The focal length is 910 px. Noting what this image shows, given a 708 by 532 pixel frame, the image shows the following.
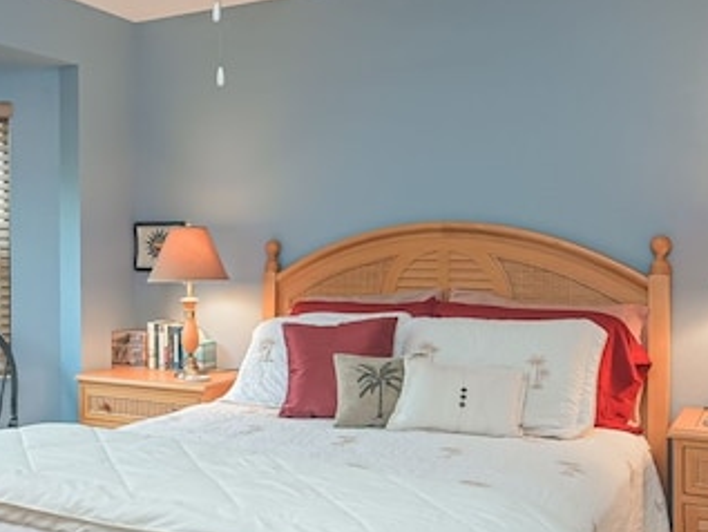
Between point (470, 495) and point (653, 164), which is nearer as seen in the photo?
point (470, 495)

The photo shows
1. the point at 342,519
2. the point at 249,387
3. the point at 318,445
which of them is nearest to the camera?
the point at 342,519

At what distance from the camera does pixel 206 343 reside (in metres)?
4.33

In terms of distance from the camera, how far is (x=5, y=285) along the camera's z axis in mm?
4279

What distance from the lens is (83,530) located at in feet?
6.46

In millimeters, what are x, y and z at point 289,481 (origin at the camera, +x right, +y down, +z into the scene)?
(-155, 505, 2154)

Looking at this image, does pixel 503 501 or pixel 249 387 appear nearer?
pixel 503 501

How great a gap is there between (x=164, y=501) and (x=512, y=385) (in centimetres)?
146

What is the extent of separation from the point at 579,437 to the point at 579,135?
1.24 metres

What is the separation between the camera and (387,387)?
322 centimetres

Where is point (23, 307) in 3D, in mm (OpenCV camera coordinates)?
(-1613, 205, 4302)

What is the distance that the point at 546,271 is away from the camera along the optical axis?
148 inches

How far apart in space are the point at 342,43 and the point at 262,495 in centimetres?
260

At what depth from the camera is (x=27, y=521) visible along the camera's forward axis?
80.3 inches

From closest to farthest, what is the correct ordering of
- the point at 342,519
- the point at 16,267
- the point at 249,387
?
the point at 342,519 < the point at 249,387 < the point at 16,267

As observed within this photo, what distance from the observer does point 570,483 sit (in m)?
2.58

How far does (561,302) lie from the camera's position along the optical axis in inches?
146

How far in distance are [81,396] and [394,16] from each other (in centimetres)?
225

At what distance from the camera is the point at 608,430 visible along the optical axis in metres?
3.29

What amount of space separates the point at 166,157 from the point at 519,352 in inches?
85.8

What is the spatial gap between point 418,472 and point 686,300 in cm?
150

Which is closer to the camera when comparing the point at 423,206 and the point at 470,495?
the point at 470,495

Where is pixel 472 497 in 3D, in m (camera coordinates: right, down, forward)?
(0.26, 0.52, 2.12)
